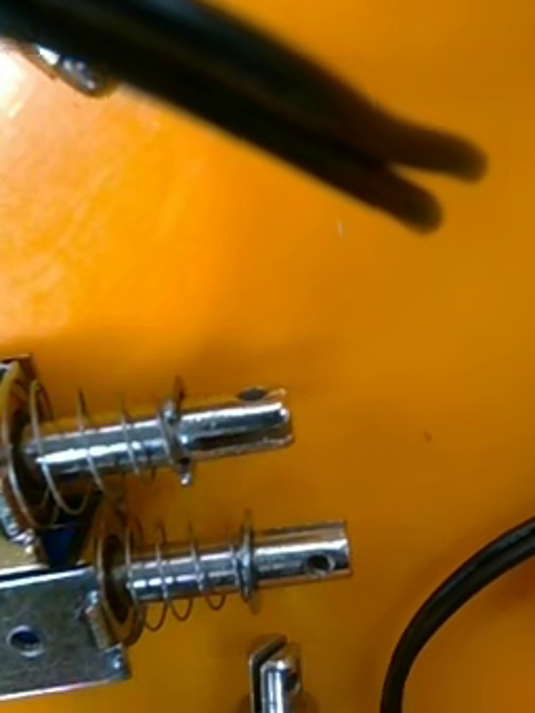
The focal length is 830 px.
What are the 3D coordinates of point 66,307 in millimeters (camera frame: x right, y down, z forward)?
(-18, -4, 76)

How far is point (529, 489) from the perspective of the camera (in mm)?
82

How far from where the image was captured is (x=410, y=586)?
87 mm

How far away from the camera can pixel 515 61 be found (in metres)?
0.07

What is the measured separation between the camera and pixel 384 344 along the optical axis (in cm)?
7.7

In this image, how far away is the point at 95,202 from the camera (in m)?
0.07

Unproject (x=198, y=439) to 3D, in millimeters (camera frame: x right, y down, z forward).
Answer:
(-6, 7, 72)

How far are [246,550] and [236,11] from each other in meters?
0.05

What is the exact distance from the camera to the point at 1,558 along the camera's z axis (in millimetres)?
70

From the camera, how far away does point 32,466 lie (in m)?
0.07

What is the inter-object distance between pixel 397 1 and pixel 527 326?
0.098 feet

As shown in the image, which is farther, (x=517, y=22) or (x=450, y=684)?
(x=450, y=684)

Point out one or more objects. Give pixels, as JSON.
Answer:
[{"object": "black cable", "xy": [447, 605]}]

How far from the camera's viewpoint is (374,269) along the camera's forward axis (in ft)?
0.24

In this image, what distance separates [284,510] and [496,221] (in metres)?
0.04
